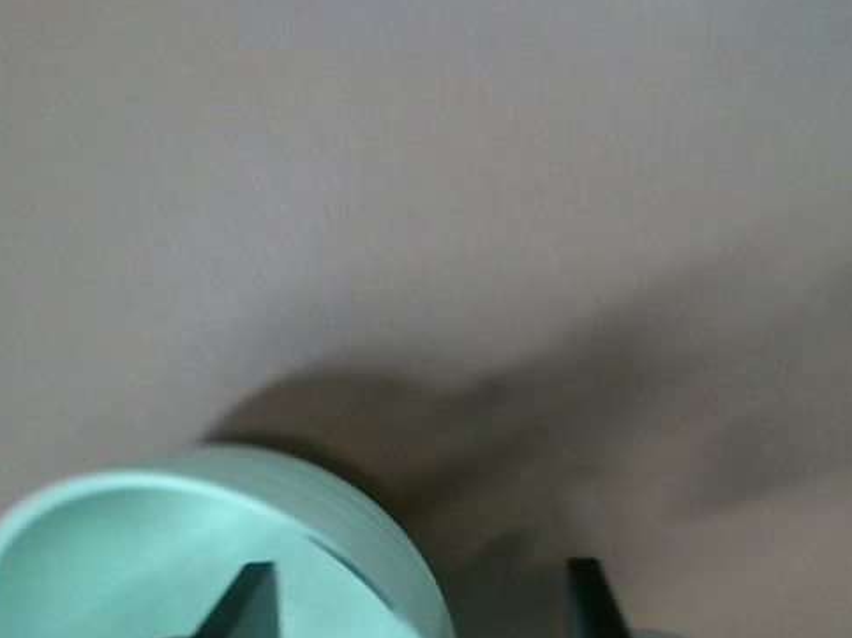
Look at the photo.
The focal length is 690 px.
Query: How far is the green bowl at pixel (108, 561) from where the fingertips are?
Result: about 0.095 m
